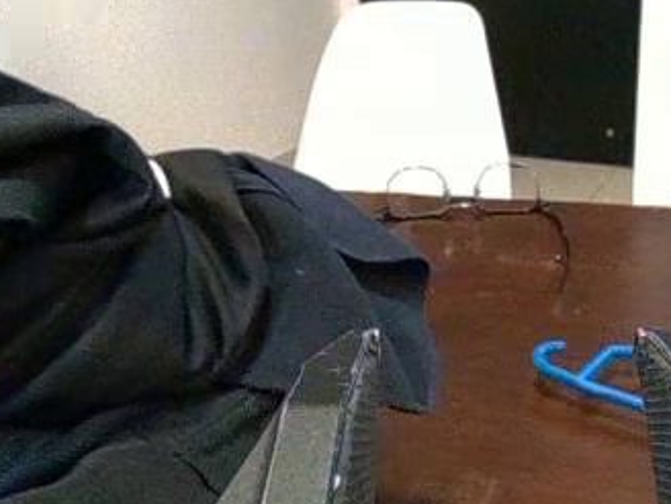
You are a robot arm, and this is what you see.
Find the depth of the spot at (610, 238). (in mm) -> about 606 mm
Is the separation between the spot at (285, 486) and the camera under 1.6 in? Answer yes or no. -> no
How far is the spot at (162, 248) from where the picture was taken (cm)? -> about 23.4 cm
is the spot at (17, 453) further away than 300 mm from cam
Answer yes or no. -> no
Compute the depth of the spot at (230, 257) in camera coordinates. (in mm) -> about 259 mm
